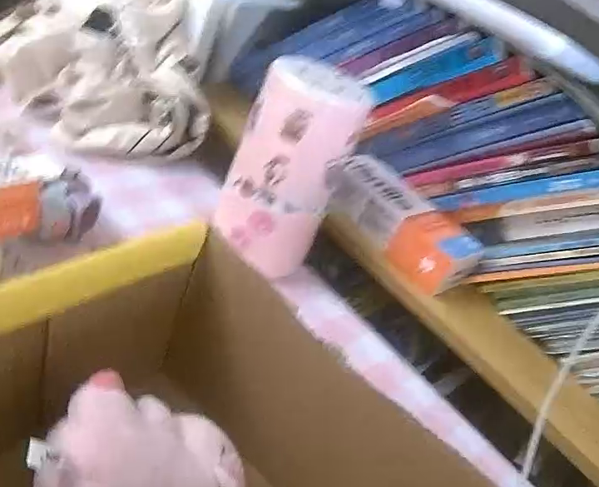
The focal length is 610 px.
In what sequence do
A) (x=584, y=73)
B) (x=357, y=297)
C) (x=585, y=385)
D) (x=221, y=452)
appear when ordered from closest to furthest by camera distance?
(x=221, y=452) → (x=584, y=73) → (x=585, y=385) → (x=357, y=297)

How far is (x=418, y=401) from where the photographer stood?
456mm

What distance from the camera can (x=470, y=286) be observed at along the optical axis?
0.53m

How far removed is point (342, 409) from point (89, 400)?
0.396ft

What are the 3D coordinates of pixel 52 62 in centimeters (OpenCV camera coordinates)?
(-24.7, -18.7, 57.3)

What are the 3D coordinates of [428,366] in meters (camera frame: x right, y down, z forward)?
(0.108, 0.102, 0.506)

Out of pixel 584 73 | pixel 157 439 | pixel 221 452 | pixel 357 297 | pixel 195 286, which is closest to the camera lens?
pixel 157 439

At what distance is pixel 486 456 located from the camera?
43.0cm

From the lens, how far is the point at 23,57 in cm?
55.2

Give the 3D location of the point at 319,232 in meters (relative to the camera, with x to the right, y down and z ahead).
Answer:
(0.018, -0.010, 0.556)

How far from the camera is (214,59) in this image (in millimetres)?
651

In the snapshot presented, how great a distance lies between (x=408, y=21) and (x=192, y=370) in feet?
1.22

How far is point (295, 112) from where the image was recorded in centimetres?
43.4

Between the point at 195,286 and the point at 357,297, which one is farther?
the point at 357,297

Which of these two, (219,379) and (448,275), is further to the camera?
(448,275)

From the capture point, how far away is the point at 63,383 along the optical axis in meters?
0.31

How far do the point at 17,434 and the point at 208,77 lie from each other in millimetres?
462

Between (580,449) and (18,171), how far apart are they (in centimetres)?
45.5

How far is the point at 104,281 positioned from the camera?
292 mm

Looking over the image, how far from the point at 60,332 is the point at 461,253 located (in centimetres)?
32.8

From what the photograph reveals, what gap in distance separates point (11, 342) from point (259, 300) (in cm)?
12.5

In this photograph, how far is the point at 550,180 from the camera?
1.535ft

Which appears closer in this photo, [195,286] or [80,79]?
[195,286]
